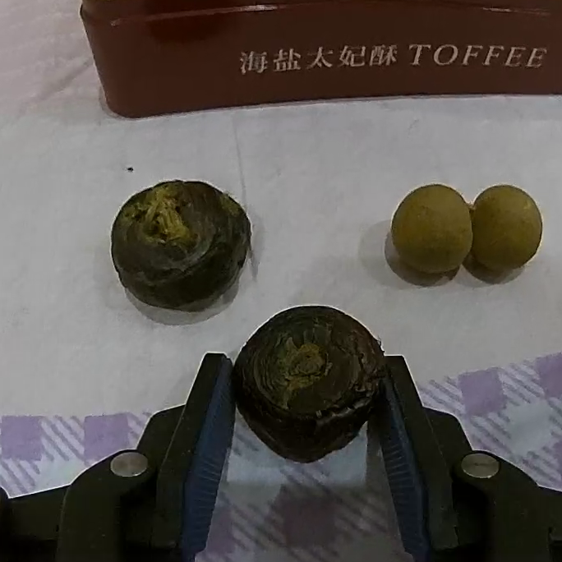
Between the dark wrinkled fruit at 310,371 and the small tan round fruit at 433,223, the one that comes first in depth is the dark wrinkled fruit.
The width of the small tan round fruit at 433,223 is 2.3 centimetres.
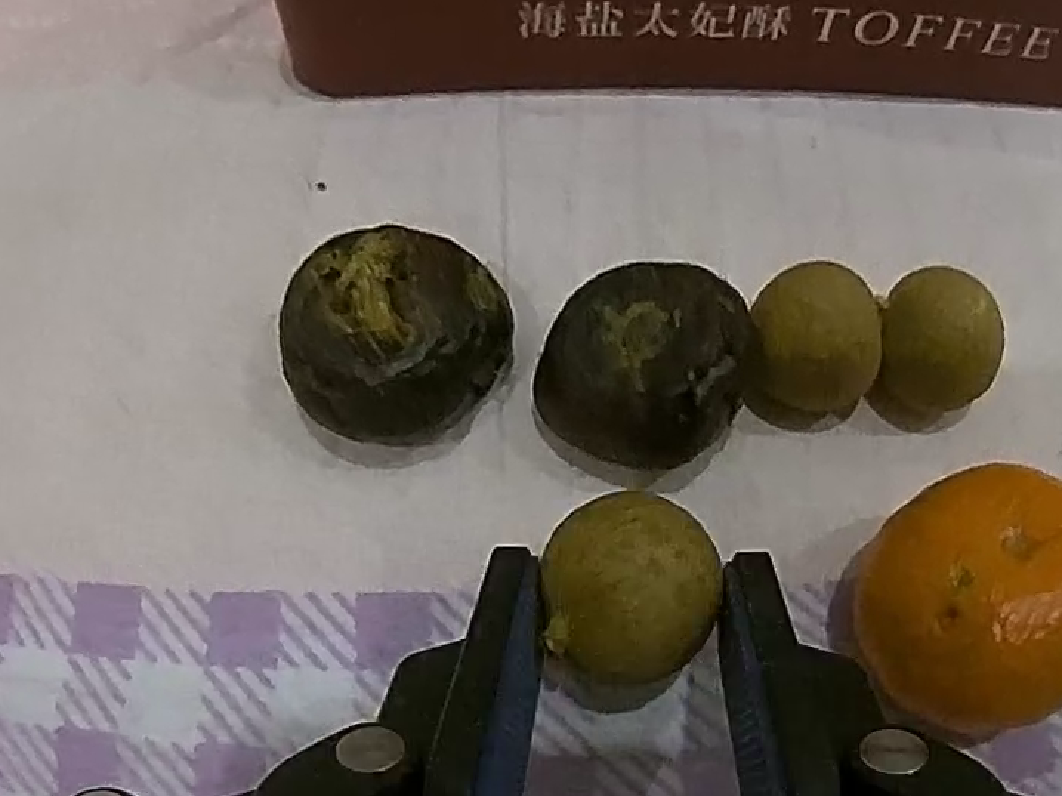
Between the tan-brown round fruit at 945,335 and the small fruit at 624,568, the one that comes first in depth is the small fruit.
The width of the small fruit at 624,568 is 2.3 centimetres.
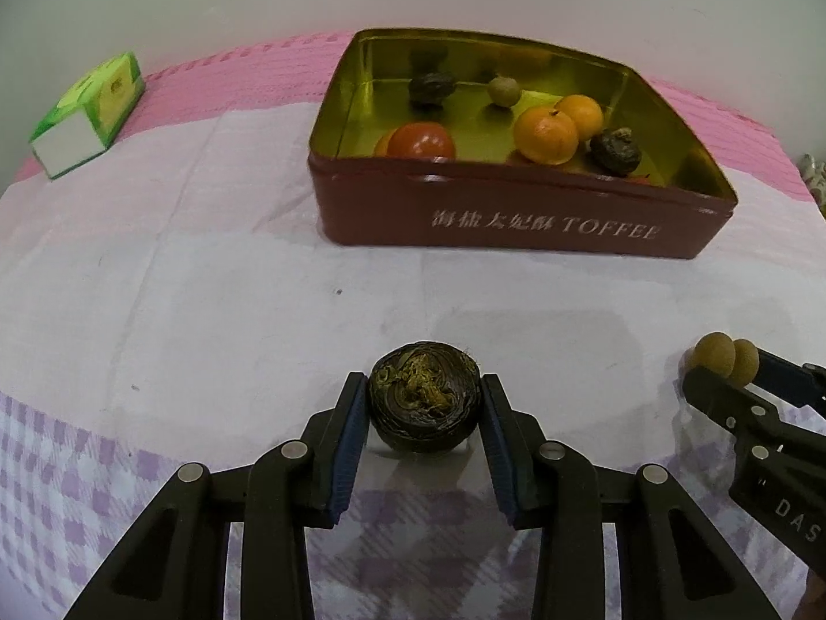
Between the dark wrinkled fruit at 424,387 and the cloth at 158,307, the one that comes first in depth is the dark wrinkled fruit.
